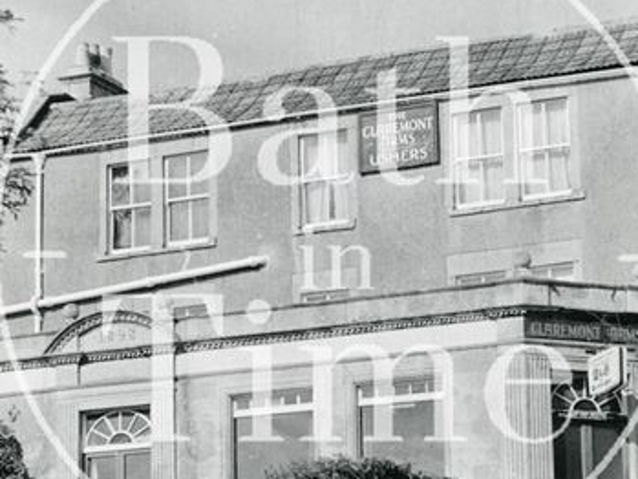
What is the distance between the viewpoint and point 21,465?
27518mm

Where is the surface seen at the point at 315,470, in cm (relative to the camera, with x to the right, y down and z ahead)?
(-5, 301, 2220)

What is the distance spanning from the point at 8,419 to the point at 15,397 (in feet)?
1.41

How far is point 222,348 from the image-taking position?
26890 mm

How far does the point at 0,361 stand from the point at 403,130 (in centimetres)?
779

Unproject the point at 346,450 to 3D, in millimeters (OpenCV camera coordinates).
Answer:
(412, 3176, 25663)

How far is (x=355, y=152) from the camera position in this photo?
29258 millimetres

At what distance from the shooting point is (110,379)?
27.5 meters

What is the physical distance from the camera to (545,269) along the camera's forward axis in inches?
1106

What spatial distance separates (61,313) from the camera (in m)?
29.9

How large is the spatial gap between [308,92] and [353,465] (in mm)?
9555

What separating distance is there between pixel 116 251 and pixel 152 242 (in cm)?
70

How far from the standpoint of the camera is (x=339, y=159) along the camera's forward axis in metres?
29.3

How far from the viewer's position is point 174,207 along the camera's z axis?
3035cm

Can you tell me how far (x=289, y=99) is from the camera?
30153mm

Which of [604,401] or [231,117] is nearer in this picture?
[604,401]

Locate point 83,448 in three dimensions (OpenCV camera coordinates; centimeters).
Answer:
(-381, 338, 2759)

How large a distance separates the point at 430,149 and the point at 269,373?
5.08 meters

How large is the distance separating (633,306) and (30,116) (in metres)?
12.4

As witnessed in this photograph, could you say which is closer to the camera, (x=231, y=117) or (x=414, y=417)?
(x=414, y=417)
